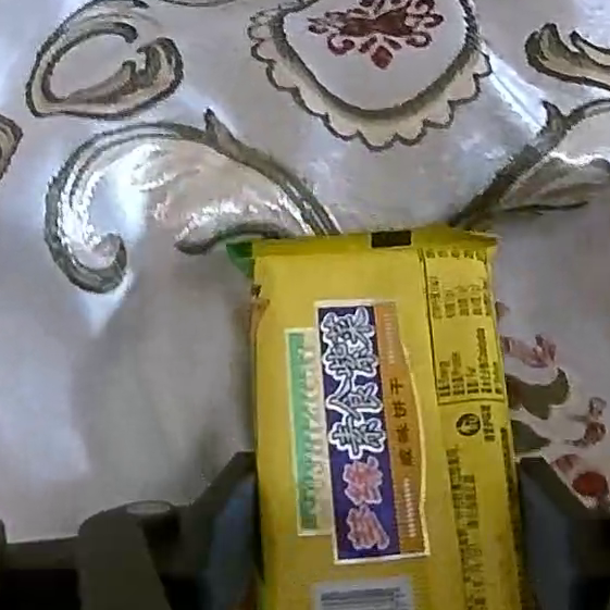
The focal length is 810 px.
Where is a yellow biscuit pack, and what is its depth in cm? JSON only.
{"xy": [385, 474], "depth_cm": 14.3}
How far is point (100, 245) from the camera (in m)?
0.171
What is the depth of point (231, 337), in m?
0.176
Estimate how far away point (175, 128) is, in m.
0.180
